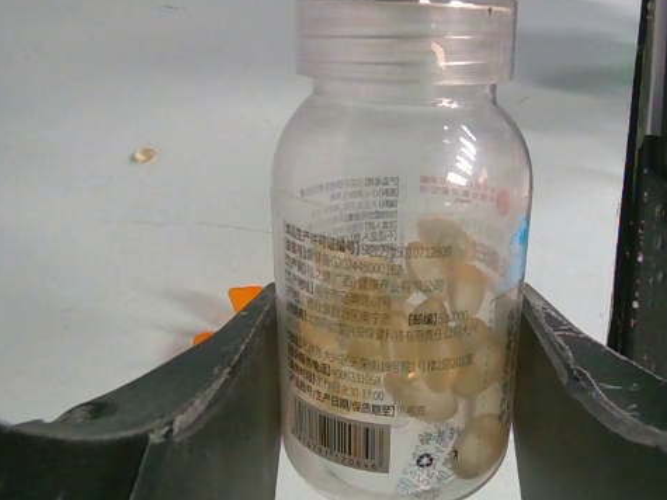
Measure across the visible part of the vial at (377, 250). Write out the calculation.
Actual size ≈ 4.6 cm
Endpoints: (274, 250), (525, 250)
Size in the image = 525 - 274 = 251 px
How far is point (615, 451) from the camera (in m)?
0.067
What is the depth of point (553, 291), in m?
0.387
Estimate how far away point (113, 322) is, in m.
0.389
